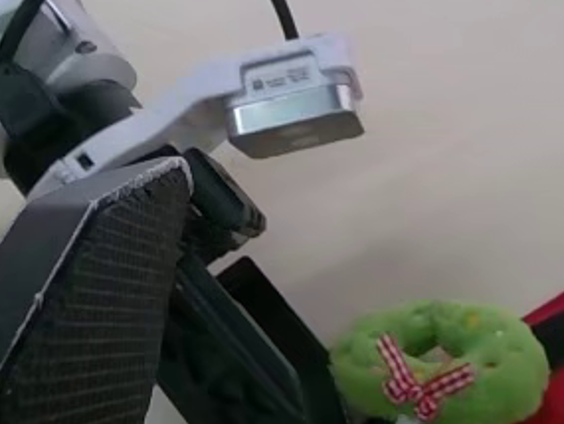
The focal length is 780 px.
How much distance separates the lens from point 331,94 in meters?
0.232

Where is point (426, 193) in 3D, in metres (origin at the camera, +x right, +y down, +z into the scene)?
(0.069, -0.010, 0.365)

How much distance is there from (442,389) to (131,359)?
0.195 m

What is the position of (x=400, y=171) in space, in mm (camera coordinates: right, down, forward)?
(59, -21, 378)

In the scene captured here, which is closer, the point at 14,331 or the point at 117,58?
the point at 14,331

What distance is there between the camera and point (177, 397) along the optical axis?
0.757 feet

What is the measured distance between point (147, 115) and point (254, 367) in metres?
0.082

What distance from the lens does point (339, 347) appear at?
0.284 m

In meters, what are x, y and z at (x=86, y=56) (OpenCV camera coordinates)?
(-0.067, -0.055, 0.274)

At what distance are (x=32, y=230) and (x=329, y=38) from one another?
6.95 inches

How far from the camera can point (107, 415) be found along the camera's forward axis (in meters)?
0.078

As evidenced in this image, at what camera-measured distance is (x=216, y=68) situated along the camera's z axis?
0.240 metres

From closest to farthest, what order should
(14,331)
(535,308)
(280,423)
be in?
(14,331) → (280,423) → (535,308)

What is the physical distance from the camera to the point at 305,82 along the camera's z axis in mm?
234

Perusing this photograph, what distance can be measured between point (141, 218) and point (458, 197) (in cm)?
28.9

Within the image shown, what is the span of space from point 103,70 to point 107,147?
0.050 m

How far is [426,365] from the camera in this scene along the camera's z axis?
10.60 inches

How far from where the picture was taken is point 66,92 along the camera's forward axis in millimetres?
270

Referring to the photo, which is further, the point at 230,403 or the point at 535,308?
the point at 535,308

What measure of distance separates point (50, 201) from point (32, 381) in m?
0.022

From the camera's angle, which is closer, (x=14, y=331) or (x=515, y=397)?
(x=14, y=331)

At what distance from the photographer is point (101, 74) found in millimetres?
278

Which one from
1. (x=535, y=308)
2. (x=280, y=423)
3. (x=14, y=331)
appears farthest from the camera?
(x=535, y=308)
